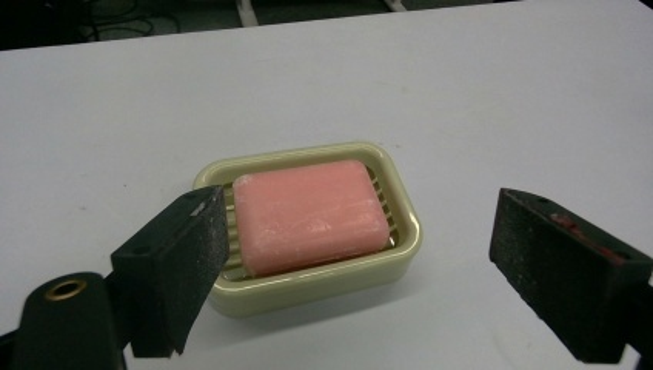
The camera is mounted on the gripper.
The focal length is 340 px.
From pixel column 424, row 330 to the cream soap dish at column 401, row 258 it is 2 in.
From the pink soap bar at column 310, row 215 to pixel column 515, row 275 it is 4 in.
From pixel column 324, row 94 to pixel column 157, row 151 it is 6 in.
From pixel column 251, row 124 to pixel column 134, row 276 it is 8 in.
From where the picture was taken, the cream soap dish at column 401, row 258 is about 7 in away.
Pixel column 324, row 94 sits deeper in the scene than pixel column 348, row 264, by 5 in.
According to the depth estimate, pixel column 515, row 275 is 3 in from the camera.
